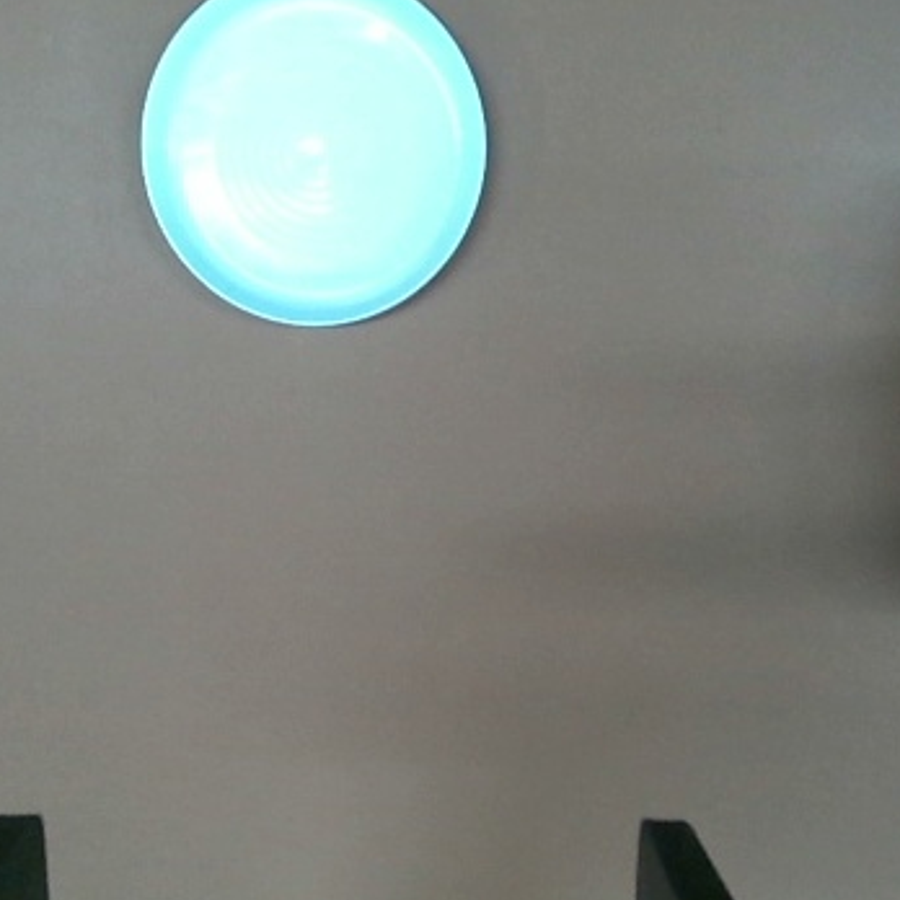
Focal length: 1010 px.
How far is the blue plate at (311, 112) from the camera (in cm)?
54.5
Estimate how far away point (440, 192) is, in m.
0.54
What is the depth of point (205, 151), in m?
0.55
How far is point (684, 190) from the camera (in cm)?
54.8
